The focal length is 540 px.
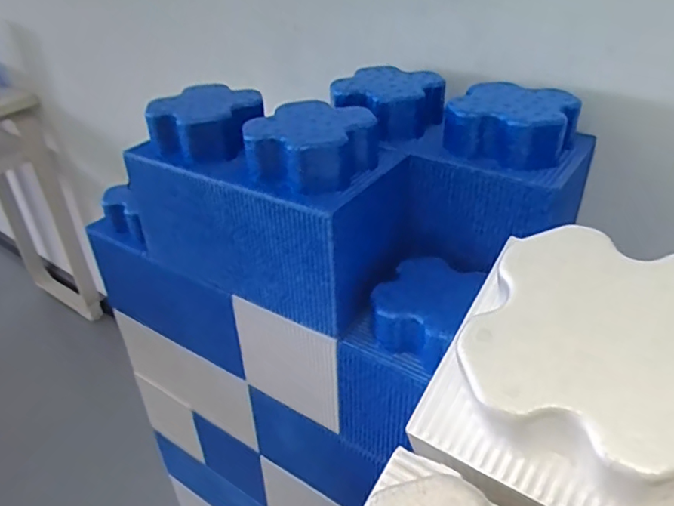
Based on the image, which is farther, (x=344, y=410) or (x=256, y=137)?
(x=344, y=410)

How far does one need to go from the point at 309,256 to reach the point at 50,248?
1.73m

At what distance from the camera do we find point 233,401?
1.04m

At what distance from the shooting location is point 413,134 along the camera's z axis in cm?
61.0

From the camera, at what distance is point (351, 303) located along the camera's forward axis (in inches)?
22.32

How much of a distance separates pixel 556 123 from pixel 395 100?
6.71 inches

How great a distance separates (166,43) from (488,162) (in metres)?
1.19

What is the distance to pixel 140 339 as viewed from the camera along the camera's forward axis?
944 mm

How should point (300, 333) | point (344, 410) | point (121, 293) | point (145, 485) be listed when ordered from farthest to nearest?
point (145, 485) → point (121, 293) → point (300, 333) → point (344, 410)

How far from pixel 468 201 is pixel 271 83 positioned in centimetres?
45.0

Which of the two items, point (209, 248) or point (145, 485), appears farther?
point (145, 485)

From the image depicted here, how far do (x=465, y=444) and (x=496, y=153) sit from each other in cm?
34.3

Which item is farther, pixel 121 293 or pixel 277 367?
pixel 121 293

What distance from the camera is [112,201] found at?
0.76m

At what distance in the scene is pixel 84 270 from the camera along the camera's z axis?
5.527ft

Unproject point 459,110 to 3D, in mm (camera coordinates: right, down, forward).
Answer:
(125, -146, 557)

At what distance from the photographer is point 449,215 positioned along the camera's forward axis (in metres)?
0.59

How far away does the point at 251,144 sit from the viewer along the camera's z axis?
0.52m

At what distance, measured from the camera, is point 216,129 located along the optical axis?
1.852 ft

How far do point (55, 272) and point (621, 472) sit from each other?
2.08 metres

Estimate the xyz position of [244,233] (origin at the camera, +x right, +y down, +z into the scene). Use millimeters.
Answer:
(-98, -20, 565)

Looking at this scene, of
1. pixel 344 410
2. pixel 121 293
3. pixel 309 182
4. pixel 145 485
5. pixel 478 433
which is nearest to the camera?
pixel 478 433

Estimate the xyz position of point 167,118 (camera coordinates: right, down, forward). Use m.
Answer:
(-0.184, -0.147, 0.577)
